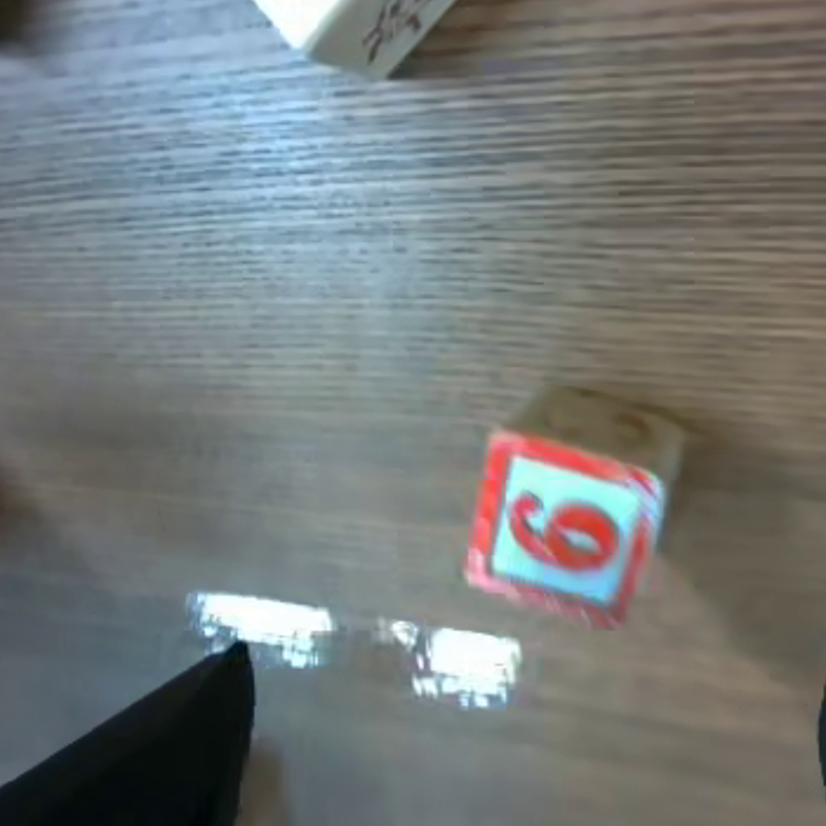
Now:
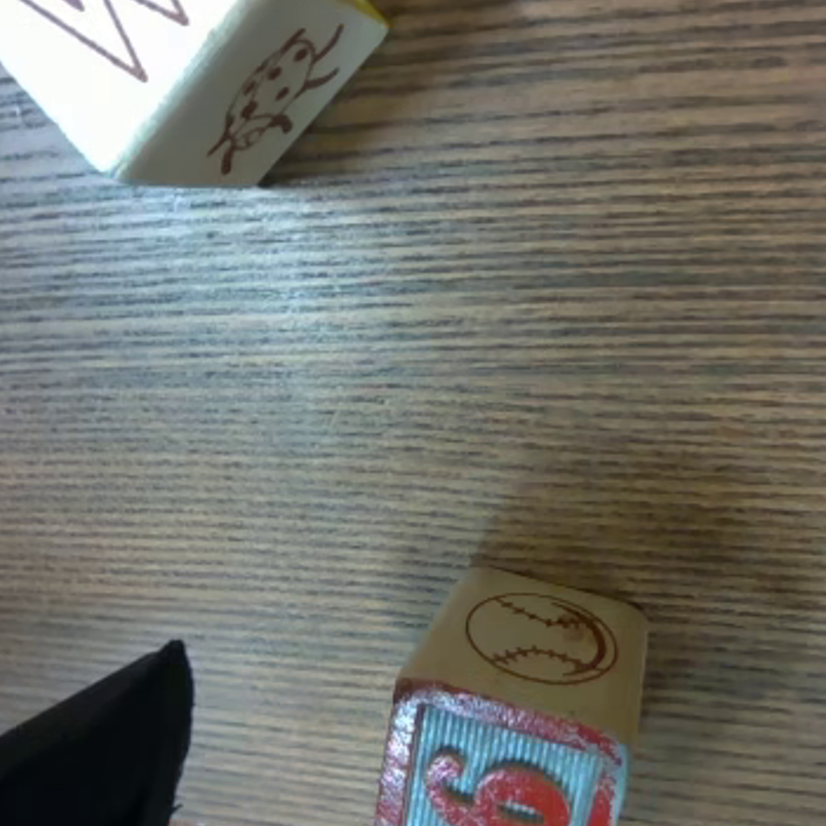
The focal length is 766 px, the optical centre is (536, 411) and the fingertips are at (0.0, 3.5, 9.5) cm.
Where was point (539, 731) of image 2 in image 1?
[596, 475]
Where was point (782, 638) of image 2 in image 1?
[788, 446]
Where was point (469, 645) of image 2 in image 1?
[545, 424]
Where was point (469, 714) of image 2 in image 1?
[544, 464]
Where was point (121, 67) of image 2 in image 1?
out of view
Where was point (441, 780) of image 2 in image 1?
[521, 519]
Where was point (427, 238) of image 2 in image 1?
[518, 119]
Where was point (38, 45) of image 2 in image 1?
out of view
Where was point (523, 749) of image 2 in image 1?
[584, 491]
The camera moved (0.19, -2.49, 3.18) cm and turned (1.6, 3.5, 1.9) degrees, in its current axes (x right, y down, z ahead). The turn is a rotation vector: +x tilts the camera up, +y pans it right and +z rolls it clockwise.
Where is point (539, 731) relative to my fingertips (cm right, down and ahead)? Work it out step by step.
Same point in image 1: (596, 475)
Lens distortion: small
Corrected for the turn = (596, 475) rotated by (-1.6, -3.5, -1.9) degrees = (552, 495)
Parallax in y = 495 − 731 = -236 px
Pixels from centre = 495 − 411 = 84 px
Depth = (focal length × move down − pixels from centre × move ahead) / parallax = (766 × (-2.49) − 84 × 3.18) / (-236) = (-1907.34 − 267.12) / (-236) = -2174.46 / (-236) = 9.2 cm
Right of the camera = (x − centre x) × depth / focal length = (539 − 536) × 9.2 / 766 = 0.0 cm
Down from the camera = (y − centre y) × depth / focal length = (731 − 411) × 9.2 / 766 = 3.8 cm
Offset = (right, down, depth) − fingertips = (0.0, 3.8, 9.2) − (0.0, 3.5, 9.5) = (0.0, 0.3, -0.3) cm
Would closing now pinch that exact spot? yes
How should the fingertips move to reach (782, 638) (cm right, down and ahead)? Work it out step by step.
Same point in image 1: (788, 446)
Lens distortion: small
Corrected for the turn = (788, 446) rotated by (-1.6, -3.5, -1.9) degrees = (739, 459)
Parallax in y = 459 − 638 = -179 px
Pixels from centre = 459 − 411 = 48 px
Depth = (focal length × move down − pixels from centre × move ahead) / parallax = (766 × (-2.49) − 48 × 3.18) / (-179) = (-1907.34 − 152.64) / (-179) = -2059.98 / (-179) = 11.5 cm
Right of the camera = (x − centre x) × depth / focal length = (782 − 536) × 11.5 / 766 = 3.7 cm
Down from the camera = (y − centre y) × depth / focal length = (638 − 411) × 11.5 / 766 = 3.4 cm
Offset = (right, down, depth) − fingertips = (3.7, 3.4, 11.5) − (0.0, 3.5, 9.5) = (3.7, -0.1, 2.0) cm
Would closing now pinch that exact spot? no
